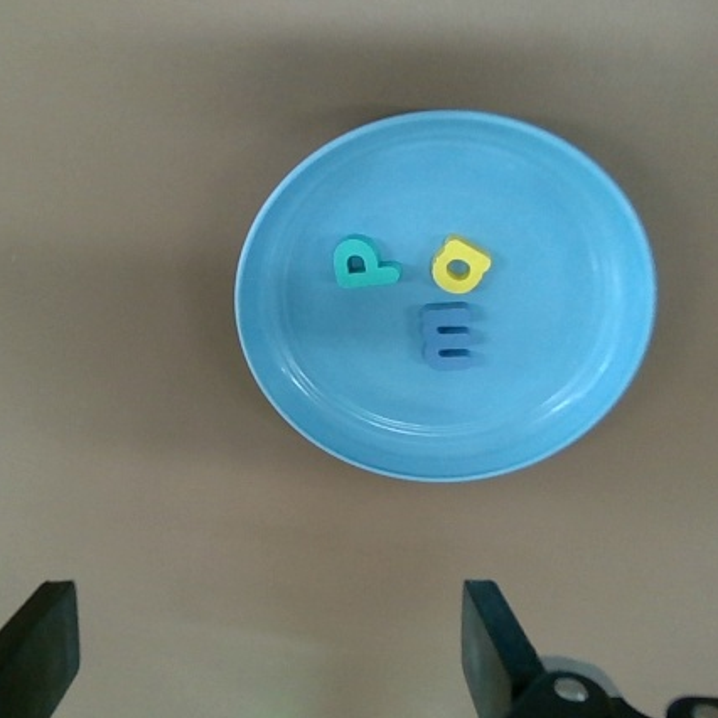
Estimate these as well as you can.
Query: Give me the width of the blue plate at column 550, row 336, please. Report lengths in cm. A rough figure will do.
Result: approx. 20 cm
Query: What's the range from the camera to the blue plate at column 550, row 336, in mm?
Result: approx. 332 mm
